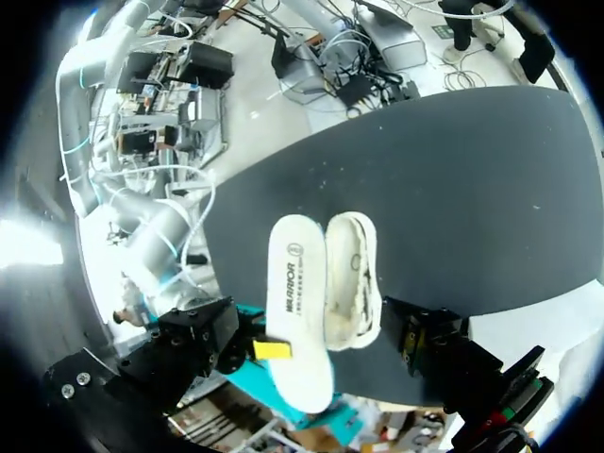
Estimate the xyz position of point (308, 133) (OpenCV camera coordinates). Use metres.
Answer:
(0.002, -0.622, 1.153)

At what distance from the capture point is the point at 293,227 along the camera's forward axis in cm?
17.9

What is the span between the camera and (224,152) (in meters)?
1.718

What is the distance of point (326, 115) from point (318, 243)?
107.2 cm

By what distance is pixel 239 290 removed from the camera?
0.614 meters

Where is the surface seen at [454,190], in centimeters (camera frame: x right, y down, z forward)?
(22.2, -6.4, 23.9)

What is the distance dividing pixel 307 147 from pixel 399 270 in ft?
0.946

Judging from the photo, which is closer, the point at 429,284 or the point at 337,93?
the point at 429,284

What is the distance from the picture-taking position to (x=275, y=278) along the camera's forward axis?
0.195m

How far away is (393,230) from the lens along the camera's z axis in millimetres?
310

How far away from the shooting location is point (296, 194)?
408mm

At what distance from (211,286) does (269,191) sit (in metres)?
1.150

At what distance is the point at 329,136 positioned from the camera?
340 mm

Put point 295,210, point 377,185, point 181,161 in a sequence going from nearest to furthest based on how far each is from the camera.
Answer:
point 377,185 < point 295,210 < point 181,161

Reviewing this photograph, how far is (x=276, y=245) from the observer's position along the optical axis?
7.52 inches

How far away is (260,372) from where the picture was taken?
58.4 centimetres

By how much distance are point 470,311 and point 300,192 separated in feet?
1.321

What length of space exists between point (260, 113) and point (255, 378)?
1.705 m

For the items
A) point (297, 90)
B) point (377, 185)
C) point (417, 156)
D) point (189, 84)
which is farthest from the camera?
point (189, 84)

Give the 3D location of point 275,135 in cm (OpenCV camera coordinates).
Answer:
(-23.9, -70.6, 132.5)

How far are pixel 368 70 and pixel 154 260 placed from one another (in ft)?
3.876

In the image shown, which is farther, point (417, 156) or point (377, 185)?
point (377, 185)
